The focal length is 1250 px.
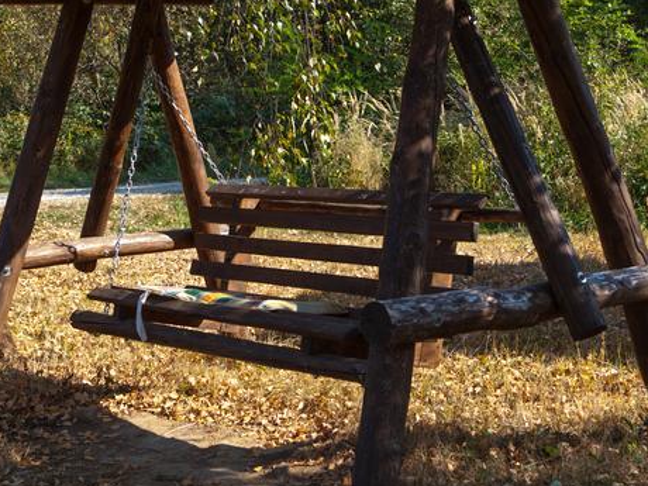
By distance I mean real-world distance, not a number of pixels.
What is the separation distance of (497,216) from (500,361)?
4.18 feet

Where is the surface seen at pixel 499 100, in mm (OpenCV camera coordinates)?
(700, -569, 4994)

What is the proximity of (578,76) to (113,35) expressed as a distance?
24.2ft

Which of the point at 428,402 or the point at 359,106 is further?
the point at 359,106

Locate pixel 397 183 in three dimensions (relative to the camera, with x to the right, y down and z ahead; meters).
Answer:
(0.28, -0.22, 4.72)

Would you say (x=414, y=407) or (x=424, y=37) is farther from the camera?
(x=414, y=407)

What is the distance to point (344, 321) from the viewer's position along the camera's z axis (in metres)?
4.86

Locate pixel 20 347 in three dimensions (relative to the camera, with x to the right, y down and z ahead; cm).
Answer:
(-191, 65, 790)

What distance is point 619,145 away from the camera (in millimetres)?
12694

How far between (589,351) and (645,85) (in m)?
8.13

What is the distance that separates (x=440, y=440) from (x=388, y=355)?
1025 mm

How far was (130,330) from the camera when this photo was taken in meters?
5.84

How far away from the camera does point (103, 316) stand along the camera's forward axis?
5.95m

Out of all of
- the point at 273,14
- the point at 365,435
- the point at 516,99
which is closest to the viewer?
the point at 365,435

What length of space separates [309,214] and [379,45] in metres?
9.61

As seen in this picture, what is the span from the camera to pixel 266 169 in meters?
8.88

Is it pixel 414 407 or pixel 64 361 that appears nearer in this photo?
pixel 414 407

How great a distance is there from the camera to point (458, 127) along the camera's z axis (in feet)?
46.8

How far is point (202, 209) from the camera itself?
296 inches

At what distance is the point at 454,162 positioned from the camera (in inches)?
545

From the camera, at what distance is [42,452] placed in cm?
594

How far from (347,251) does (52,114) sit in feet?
5.74

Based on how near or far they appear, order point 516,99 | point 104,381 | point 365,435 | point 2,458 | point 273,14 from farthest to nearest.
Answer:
point 516,99, point 273,14, point 104,381, point 2,458, point 365,435
